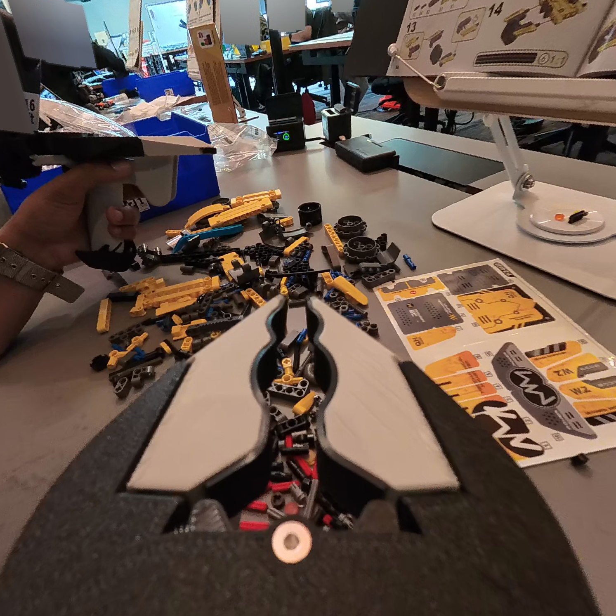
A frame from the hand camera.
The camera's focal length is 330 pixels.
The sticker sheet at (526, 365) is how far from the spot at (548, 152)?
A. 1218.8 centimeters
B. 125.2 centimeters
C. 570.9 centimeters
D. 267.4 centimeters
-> D. 267.4 centimeters
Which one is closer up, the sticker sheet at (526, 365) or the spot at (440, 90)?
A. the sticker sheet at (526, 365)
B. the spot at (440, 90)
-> A. the sticker sheet at (526, 365)
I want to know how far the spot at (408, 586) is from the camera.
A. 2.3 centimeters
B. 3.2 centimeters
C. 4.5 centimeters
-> C. 4.5 centimeters
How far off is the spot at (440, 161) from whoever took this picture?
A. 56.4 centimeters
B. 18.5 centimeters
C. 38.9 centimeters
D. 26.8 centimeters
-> A. 56.4 centimeters
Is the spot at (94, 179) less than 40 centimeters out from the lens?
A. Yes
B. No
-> A. Yes
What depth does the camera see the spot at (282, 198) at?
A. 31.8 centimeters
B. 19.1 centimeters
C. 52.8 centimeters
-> C. 52.8 centimeters
